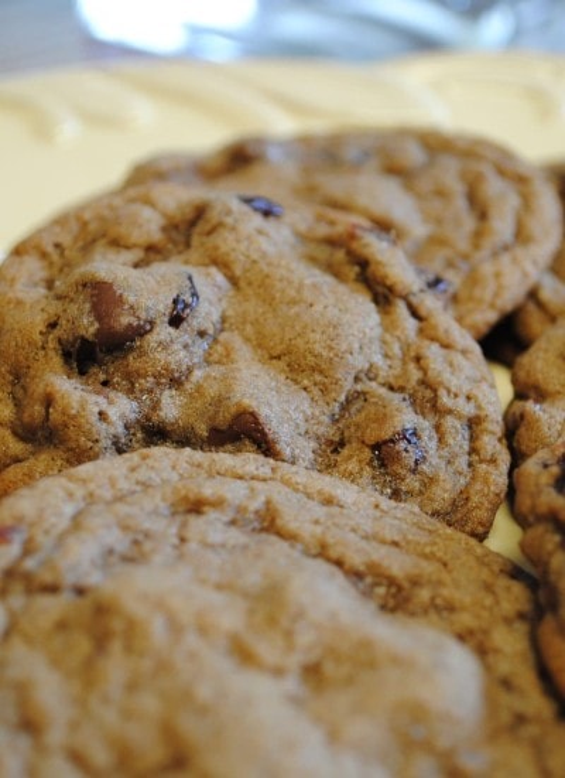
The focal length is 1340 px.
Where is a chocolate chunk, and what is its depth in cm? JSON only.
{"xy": [115, 317], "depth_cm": 19.3}
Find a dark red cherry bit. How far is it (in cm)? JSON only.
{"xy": [184, 304], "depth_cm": 19.8}
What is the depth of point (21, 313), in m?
0.20
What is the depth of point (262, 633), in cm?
15.9
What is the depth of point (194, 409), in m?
0.19
